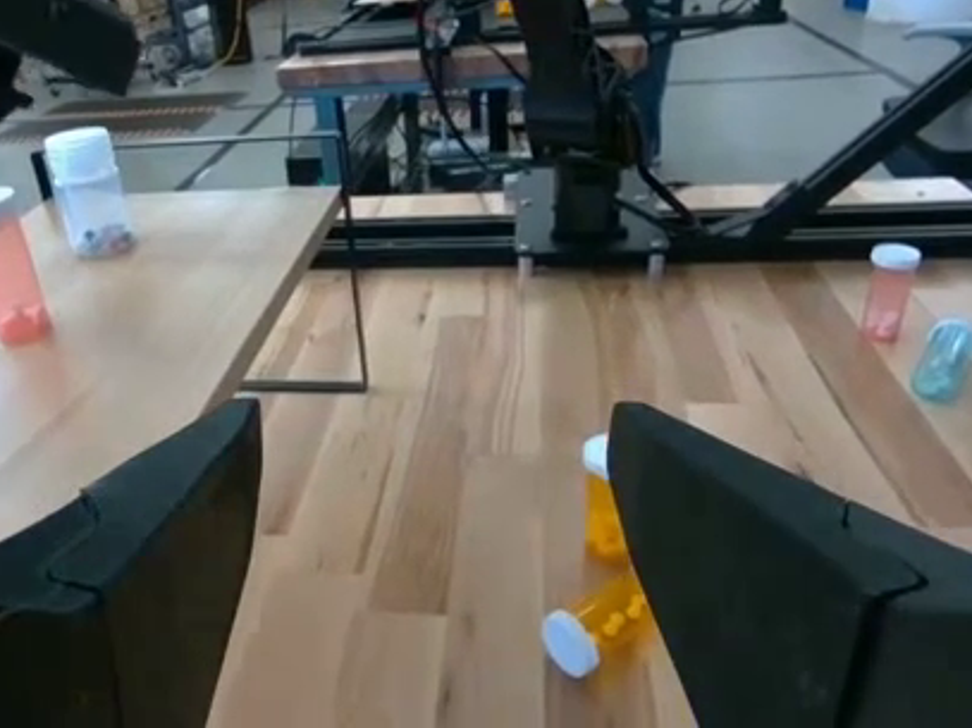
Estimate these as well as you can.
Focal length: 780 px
The left/right gap between the gripper fingers and the white cap seen at column 569, row 640 measures 6.9 cm right.
The gripper's remaining advance to be level with the white cap seen at column 569, row 640 is 16.1 cm.
Aiming the end effector at the white cap seen at column 569, row 640 requires, in the camera image, a move down.
